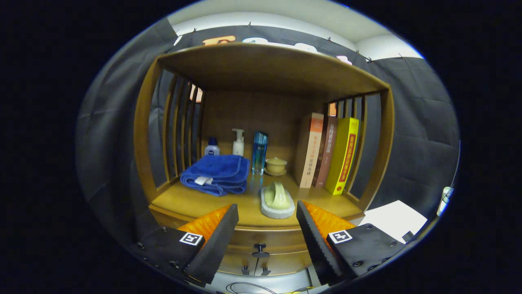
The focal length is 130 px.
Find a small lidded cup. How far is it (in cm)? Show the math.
Location: (276, 165)
Opposite edges: (266, 165), (286, 167)
Apparent size = √((286 - 266)² + (167 - 165)²) = 20 px
Actual size ≈ 7.6 cm
Distance = focal length · actual size / apparent size = 130 · 7.6 / 20 = 49.4 cm
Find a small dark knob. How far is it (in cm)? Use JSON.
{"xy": [260, 250], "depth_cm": 23.2}
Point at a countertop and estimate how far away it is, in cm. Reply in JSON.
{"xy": [195, 202], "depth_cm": 27.4}
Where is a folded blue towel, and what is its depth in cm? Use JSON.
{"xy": [217, 174], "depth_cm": 34.4}
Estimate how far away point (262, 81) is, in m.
0.381
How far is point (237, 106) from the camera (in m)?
0.522
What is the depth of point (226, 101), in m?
0.514
